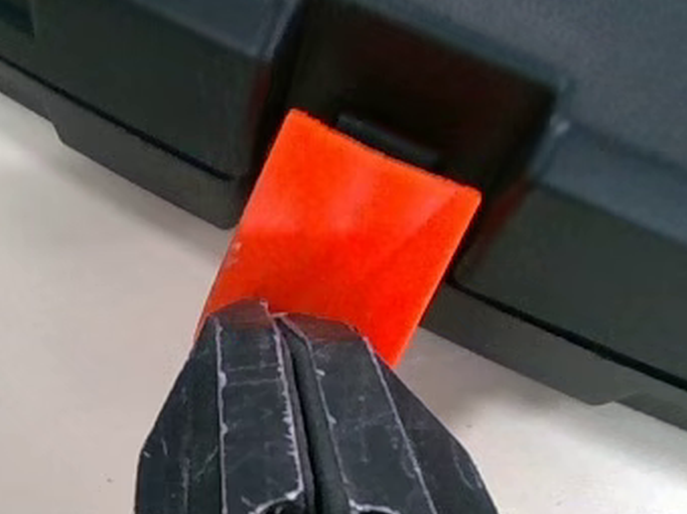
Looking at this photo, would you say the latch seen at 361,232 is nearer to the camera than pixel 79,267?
Yes.
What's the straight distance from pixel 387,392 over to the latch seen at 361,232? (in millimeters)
29
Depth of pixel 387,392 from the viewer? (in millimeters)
76
